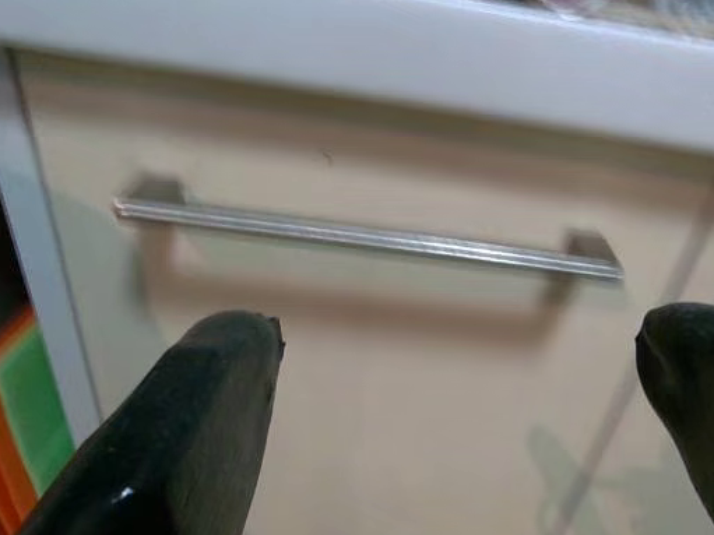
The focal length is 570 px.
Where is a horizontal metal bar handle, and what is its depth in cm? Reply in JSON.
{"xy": [154, 201], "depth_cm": 23.2}
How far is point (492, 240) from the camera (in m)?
0.255
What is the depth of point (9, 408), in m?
0.314
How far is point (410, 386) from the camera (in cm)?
31.1
